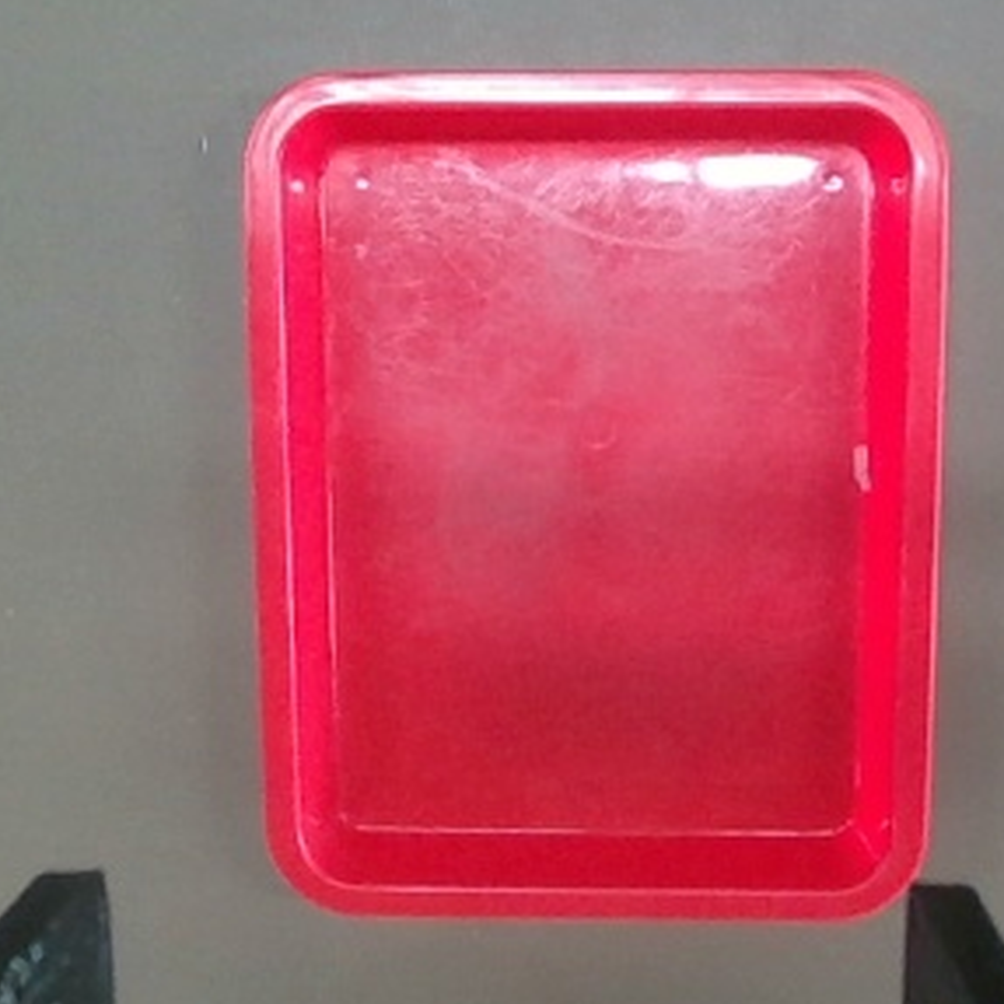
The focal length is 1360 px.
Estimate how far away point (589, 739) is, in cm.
56.4
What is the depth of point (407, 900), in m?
0.54
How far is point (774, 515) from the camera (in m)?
0.55
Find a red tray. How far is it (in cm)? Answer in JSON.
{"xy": [596, 334], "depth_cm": 54.3}
